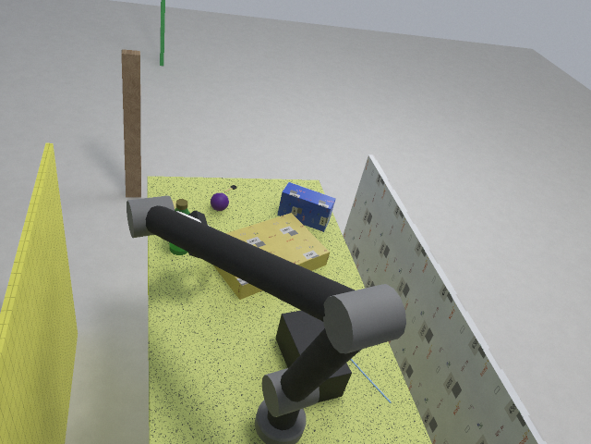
The range from the camera to the ball located at x=219, y=202 is 1.54 m.
Going straight from the box located at x=307, y=205 to the ball located at x=219, y=202 covers 0.27 m.
The camera sees the box located at x=307, y=205 at a depth of 1.55 m.
In camera coordinates, the spot at pixel x=330, y=341 has a depth of 0.74 m.
The picture puts the spot at pixel x=295, y=434 at a depth of 1.02 m.
The spot at pixel x=317, y=252 has a depth from the camera of 1.43 m.
The distance from the camera to the spot at pixel x=88, y=210 is 2.65 m.
